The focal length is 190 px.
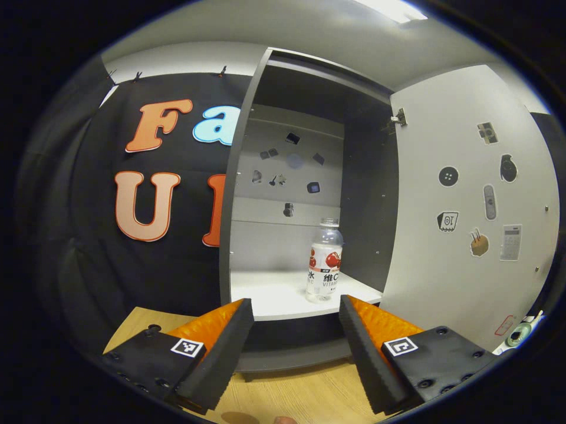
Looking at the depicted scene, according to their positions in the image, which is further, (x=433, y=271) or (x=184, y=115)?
(x=184, y=115)

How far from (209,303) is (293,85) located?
90.4 cm

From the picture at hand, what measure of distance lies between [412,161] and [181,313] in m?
0.99

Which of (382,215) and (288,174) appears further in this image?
(288,174)

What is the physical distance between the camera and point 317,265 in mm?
337

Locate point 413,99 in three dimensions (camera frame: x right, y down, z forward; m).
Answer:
(0.311, -0.316, 0.294)

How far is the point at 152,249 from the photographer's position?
0.58 metres

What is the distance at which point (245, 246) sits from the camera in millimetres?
538

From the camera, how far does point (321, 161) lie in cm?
60.5

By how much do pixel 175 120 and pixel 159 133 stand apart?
0.09m

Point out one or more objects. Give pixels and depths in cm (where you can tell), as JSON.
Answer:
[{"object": "cabinet door", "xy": [473, 194]}, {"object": "bottle", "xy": [324, 260], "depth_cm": 33.1}, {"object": "open cabinet", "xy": [296, 88], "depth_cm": 40.7}, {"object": "pale shelf", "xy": [272, 291], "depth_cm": 39.0}]

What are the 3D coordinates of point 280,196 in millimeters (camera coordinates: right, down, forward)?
(-8, -53, 563)

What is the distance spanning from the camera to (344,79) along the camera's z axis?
0.34m

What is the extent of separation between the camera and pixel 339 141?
628mm

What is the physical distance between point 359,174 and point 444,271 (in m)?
0.40

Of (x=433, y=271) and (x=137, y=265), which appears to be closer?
(x=433, y=271)

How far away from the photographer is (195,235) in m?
0.63

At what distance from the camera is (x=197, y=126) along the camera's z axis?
655mm
